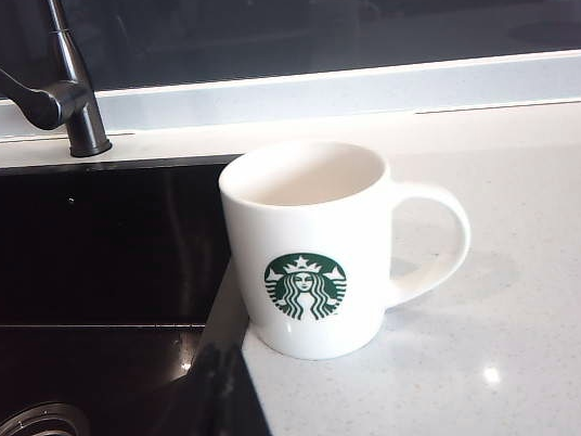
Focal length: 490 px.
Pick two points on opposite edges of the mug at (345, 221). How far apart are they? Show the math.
True size ≈ 10.6 cm
Endpoints: (326, 142), (374, 334)
Apparent size = √((374 - 326)² + (334 - 142)²) = 198 px
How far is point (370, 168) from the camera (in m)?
0.262
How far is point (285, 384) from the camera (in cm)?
24.1
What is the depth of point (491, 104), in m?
0.574
